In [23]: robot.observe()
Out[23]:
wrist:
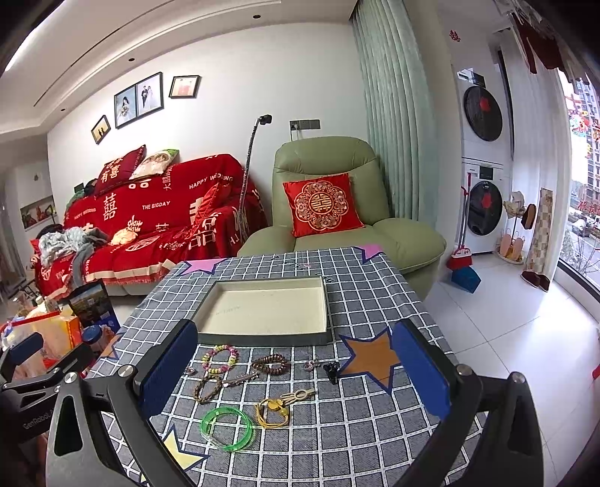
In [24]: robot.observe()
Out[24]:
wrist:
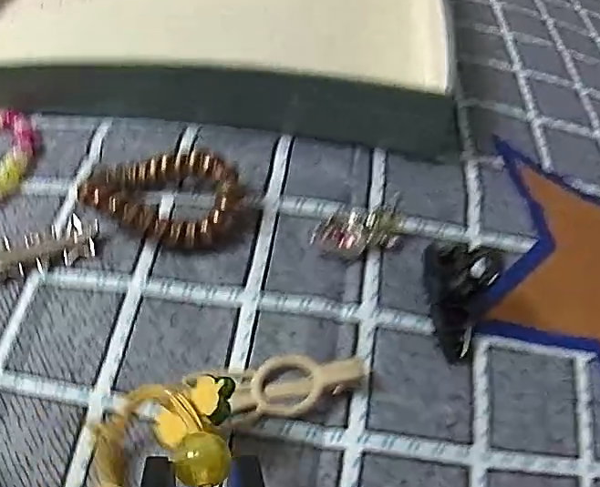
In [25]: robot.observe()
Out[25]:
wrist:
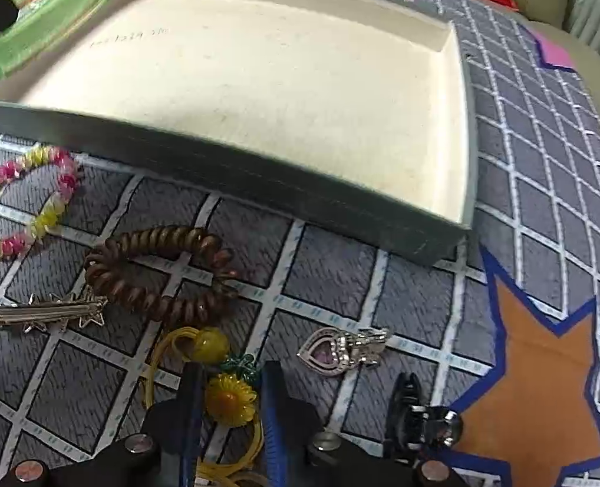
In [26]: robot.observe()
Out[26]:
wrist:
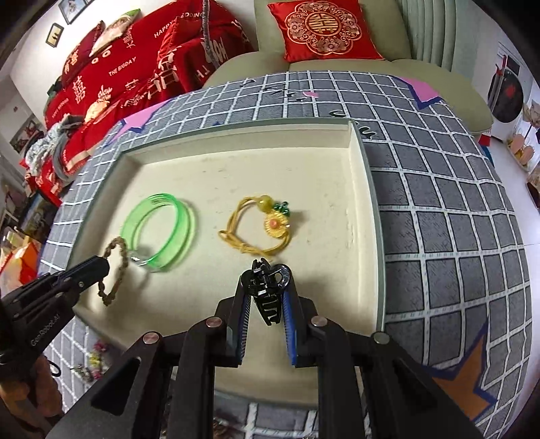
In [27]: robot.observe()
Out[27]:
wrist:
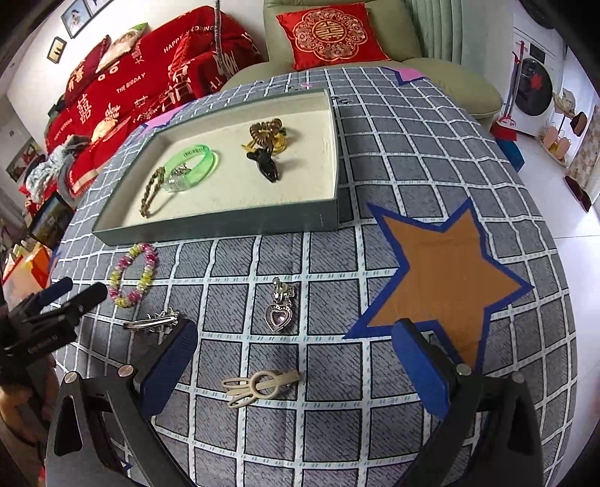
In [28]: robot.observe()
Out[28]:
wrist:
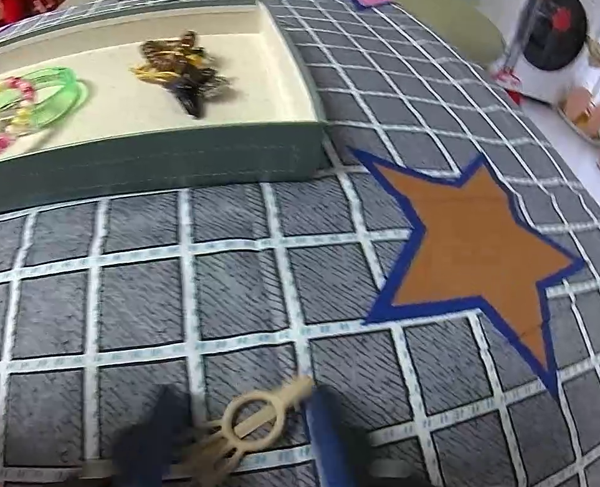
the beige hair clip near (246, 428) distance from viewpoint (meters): 0.11
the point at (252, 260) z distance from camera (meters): 0.16
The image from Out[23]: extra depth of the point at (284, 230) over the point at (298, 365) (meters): 0.93
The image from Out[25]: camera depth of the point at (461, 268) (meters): 0.16
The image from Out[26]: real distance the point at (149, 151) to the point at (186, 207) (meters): 0.12
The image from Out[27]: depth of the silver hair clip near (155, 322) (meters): 0.16
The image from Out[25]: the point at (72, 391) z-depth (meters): 0.11
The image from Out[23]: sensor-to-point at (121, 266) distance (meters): 1.28
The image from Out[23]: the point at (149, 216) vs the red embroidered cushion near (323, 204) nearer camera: red embroidered cushion near (323, 204)
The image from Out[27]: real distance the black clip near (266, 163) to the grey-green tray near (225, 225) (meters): 0.08
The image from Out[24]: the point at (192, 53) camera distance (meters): 0.28
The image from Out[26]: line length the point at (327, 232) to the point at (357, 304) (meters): 0.06
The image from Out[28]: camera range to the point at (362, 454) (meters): 0.08
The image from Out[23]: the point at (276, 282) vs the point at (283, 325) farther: point at (276, 282)
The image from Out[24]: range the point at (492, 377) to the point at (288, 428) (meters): 0.07
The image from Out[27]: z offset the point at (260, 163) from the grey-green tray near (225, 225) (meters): 0.03
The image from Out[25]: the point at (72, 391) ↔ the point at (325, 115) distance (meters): 0.18
